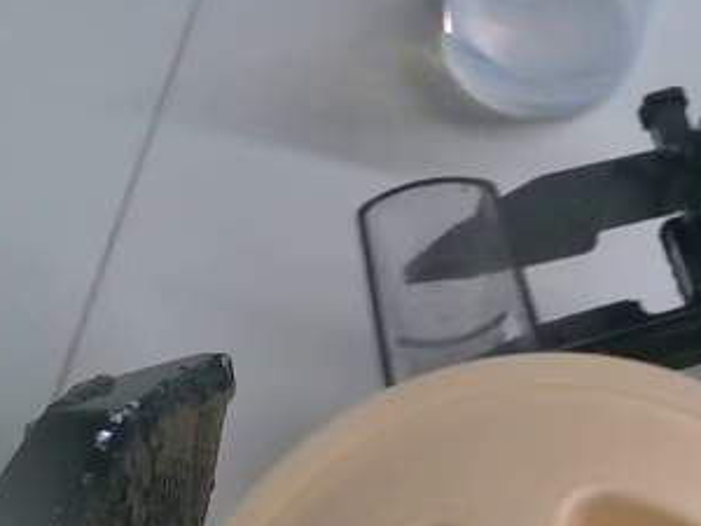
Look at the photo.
What distance separates the spot at pixel (384, 108) from the spot at pixel (75, 344)?
A: 157 millimetres
B: 220 millimetres
A
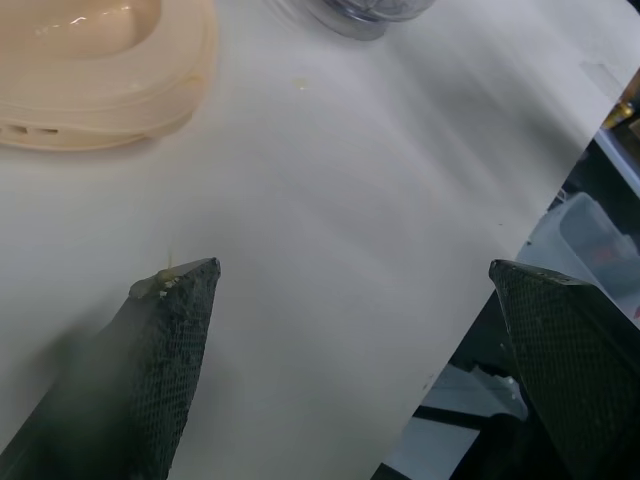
What distance separates the spot at pixel (400, 392) from the spot at pixel (92, 22)?
A: 98 millimetres
B: 200 millimetres
B
